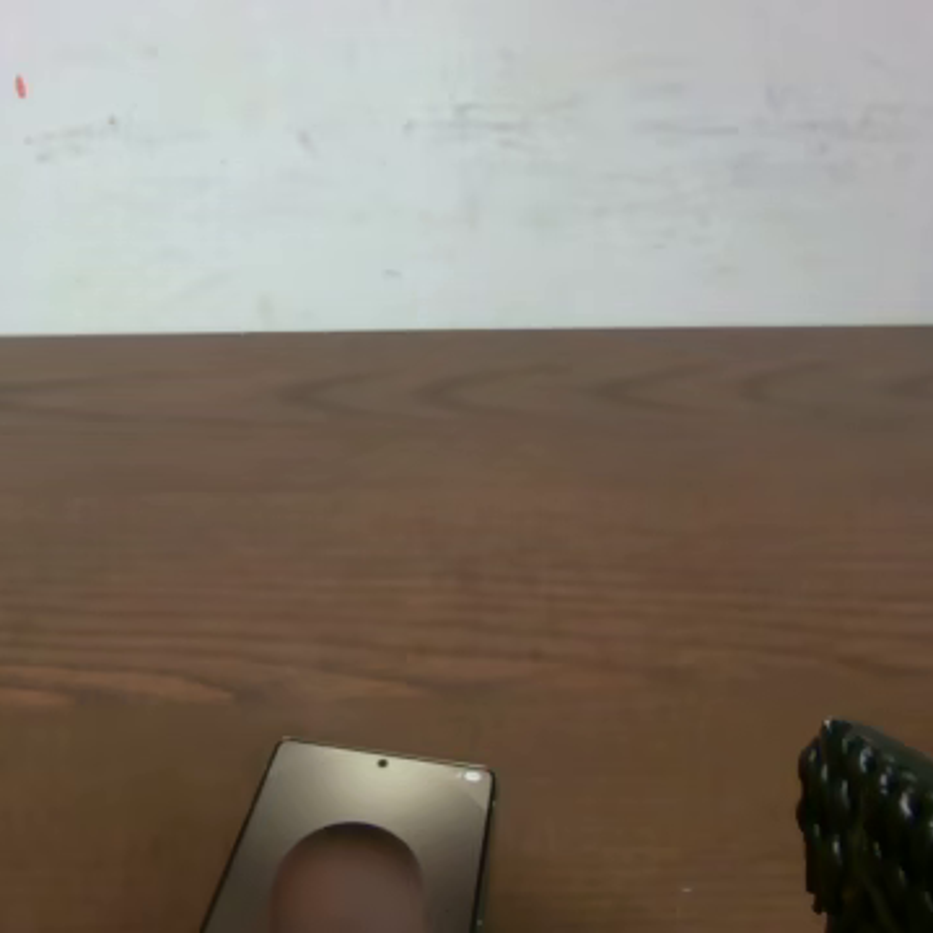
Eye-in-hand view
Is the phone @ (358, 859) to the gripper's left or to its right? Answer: Left.
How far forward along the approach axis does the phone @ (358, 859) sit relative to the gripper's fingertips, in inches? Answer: Approximately 4.1 inches.
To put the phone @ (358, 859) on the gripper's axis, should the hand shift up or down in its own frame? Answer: Down.
